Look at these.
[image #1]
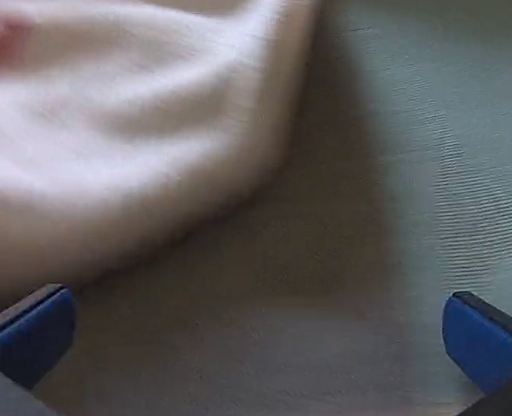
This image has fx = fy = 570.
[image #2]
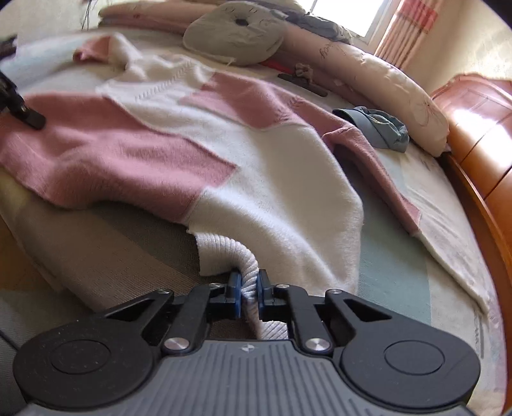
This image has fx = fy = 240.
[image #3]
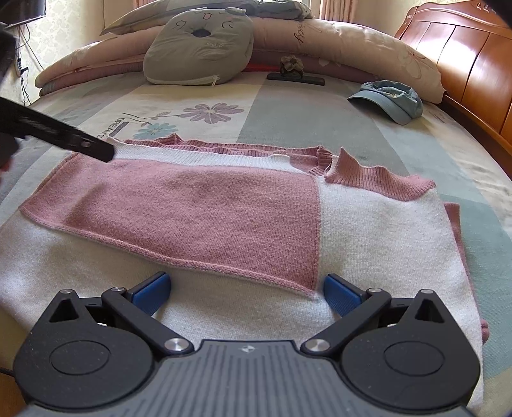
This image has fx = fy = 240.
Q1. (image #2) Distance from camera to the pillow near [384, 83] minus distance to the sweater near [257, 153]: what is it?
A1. 36.9 centimeters farther.

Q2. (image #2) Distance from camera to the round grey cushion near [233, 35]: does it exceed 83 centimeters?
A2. no

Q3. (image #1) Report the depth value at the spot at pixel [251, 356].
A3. I'd estimate 18.1 centimeters.

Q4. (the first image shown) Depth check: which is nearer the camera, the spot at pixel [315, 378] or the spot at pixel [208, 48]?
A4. The nearer one is the spot at pixel [315, 378].

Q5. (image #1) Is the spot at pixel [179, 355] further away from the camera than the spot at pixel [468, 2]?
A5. no

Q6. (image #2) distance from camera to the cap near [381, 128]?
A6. Depth: 50.9 centimeters.

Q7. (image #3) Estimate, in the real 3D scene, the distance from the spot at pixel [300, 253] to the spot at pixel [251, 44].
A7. They're about 64.6 centimeters apart.

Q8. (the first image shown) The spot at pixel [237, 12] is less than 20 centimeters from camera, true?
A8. no

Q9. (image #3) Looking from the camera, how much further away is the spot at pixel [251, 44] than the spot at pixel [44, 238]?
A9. My estimate is 38.4 centimeters.

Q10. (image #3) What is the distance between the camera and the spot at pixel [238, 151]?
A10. Looks like 26.5 centimeters.

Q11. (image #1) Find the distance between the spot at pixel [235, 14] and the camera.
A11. 25.0 centimeters from the camera.

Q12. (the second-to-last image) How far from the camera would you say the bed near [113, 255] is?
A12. Close to 15.8 centimeters.

